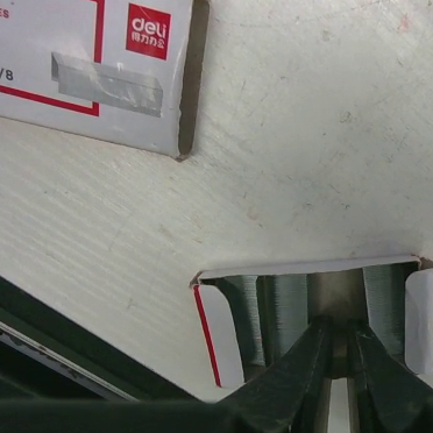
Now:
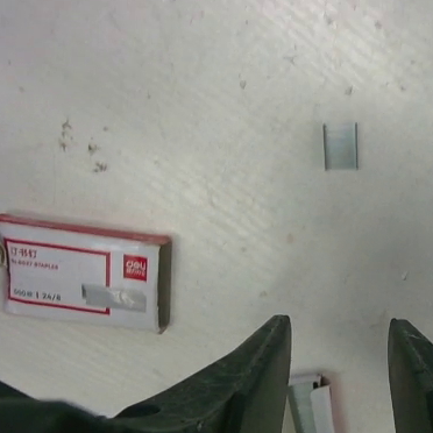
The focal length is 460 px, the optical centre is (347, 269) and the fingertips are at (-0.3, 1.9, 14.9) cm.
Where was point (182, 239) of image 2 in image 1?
[227, 2]
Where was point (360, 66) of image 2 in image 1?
out of view
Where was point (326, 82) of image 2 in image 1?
out of view
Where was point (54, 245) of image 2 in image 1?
out of view
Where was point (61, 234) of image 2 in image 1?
out of view
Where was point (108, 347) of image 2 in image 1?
[92, 179]
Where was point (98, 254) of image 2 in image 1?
out of view
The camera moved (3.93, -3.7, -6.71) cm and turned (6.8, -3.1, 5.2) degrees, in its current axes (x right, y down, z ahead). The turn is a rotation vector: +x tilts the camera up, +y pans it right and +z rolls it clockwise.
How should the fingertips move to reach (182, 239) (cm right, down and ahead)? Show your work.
Match in image 1: (227, 2)
Lens distortion: small
Corrected for the turn = (227, 2) rotated by (-6.8, 3.1, -5.2) degrees = (240, 83)
Parallax in y = 83 - 239 = -156 px
Pixels from centre = 83 - 269 = -186 px
Depth = (focal length · move down - pixels from centre · move ahead) / parallax = (460 · (-3.7) - (-186) · (-6.71)) / (-156) = (-1702 - 1248.06) / (-156) = -2950.06 / (-156) = 18.9 cm
Right of the camera = (x - centre x) · depth / focal length = (182 - 347) · 18.9 / 460 = -6.8 cm
Down from the camera = (y - centre y) · depth / focal length = (239 - 269) · 18.9 / 460 = -1.2 cm
From the fingertips = (right, down, depth) - fingertips = (-6.8, -1.2, 18.9) - (-0.3, 1.9, 14.9) = (-6.5, -3.1, 4.0) cm
Would closing now pinch that exact spot? no
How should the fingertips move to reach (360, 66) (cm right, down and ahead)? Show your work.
Match in image 1: out of view, so can't triangulate
Depth by eye ≈ 16.9 cm
Right of the camera = (x - centre x) · depth / focal length = (360 - 347) · 16.9 / 460 = 0.5 cm
Down from the camera = (y - centre y) · depth / focal length = (66 - 269) · 16.9 / 460 = -7.5 cm
From the fingertips = (right, down, depth) - fingertips = (0.5, -7.5, 16.9) - (-0.3, 1.9, 14.9) = (0.8, -9.4, 2.0) cm
Would closing now pinch that exact spot? no
